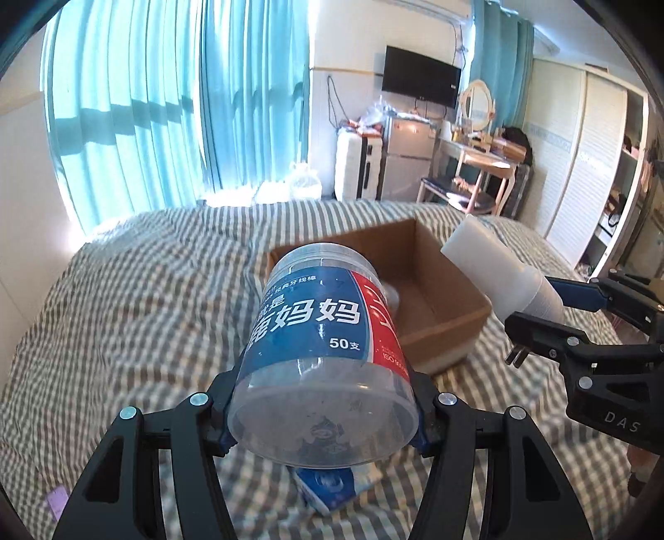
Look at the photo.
Give a pixel on a wall television, and its distance along the optical axis in inches.
(421,77), 57.9 inches

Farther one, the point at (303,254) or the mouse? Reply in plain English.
This photo doesn't show any mouse.

Find the bed. Give the pixel, then the depth in inches.
(145,290), 12.3 inches

